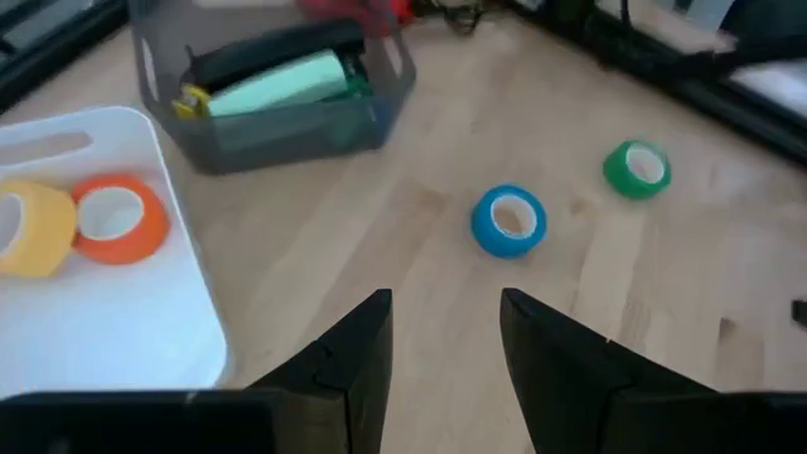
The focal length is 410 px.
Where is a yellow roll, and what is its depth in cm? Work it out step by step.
Pixel: (32, 227)
Edge pixels: (38, 184), (38, 276)
Size in the image = 276 - 184 = 92 px
Actual size: about 6.0 cm
Distance = focal length * actual size / size in the image = 410 * 6.0 / 92 = 26.7 cm
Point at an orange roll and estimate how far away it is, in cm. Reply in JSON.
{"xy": [117, 218], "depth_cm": 28.6}
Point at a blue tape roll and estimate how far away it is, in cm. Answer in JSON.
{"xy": [511, 220], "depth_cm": 36.0}
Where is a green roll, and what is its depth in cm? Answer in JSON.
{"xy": [637, 170], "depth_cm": 40.6}
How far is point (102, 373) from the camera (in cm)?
26.9
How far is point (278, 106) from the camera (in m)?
0.332
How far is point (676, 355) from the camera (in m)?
0.356
